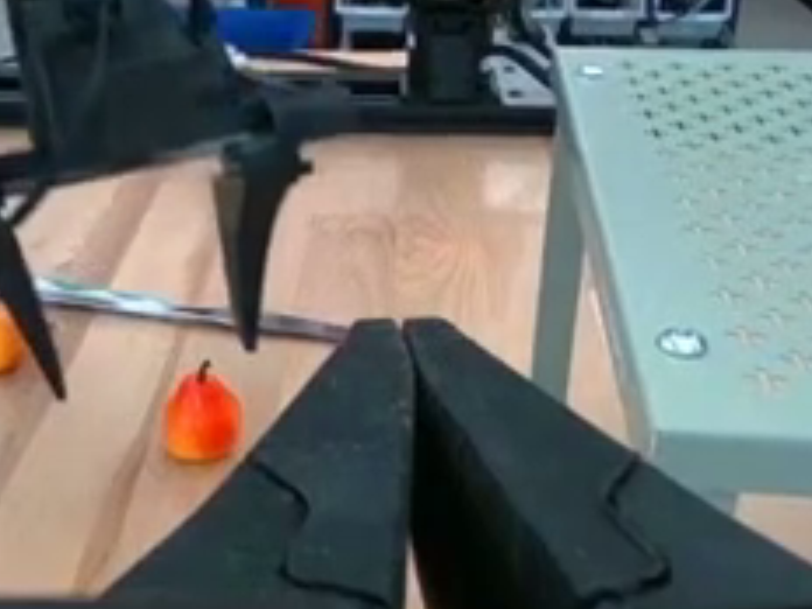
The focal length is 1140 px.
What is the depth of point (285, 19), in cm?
261.8
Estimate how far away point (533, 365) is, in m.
0.449
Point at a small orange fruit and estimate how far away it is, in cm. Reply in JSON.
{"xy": [204, 407], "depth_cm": 42.9}
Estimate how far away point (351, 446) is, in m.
0.077
